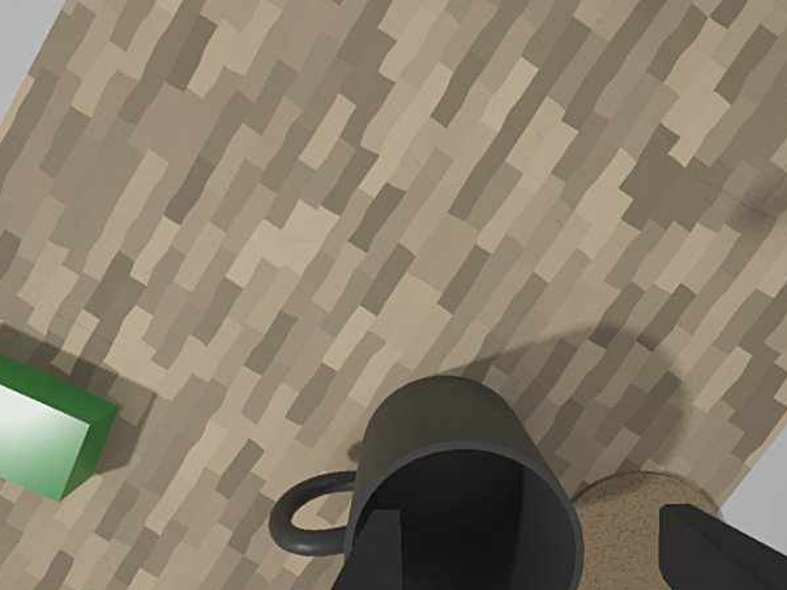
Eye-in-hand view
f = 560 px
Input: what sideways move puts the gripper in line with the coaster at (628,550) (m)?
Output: right by 0.099 m
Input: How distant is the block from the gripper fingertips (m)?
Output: 0.258 m
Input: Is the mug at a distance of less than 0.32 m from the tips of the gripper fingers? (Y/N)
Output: Y
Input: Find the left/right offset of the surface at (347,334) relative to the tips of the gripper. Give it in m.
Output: left by 0.048 m
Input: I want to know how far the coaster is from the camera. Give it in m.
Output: 0.295 m
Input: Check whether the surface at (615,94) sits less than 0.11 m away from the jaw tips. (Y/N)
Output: N
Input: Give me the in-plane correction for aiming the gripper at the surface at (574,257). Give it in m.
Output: right by 0.066 m, up by 0.053 m
